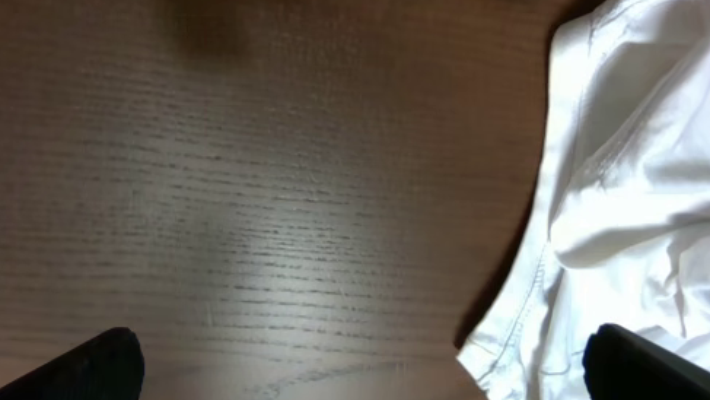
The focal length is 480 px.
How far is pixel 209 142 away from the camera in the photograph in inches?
7.34

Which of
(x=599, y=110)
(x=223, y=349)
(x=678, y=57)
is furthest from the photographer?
(x=223, y=349)

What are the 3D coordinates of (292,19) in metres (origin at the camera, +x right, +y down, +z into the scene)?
(-0.023, -0.067, 0.173)

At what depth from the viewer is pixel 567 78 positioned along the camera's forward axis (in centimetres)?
19.7

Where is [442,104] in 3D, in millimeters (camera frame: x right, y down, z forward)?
(37, -40, 197)

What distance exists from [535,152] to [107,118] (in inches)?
7.06

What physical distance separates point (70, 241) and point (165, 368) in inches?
2.99

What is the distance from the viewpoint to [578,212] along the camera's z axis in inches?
8.47

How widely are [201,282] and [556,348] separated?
0.584ft

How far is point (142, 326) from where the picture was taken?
0.216 metres

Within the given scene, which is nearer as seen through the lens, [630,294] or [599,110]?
[599,110]

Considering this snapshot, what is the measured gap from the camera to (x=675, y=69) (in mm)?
170

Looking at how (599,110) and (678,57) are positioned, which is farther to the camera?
(599,110)

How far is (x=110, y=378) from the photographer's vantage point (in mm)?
86

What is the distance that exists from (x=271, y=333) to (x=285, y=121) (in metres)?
0.104

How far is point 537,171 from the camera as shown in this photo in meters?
0.219

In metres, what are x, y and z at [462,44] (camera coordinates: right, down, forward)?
(0.044, -0.063, 0.188)

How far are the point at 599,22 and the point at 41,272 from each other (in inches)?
9.78

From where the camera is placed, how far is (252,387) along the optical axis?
0.242 m

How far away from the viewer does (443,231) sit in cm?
22.3

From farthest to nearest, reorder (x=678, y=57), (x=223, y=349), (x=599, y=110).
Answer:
1. (x=223, y=349)
2. (x=599, y=110)
3. (x=678, y=57)

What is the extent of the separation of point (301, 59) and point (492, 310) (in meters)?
0.151

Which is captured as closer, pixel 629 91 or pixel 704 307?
pixel 629 91
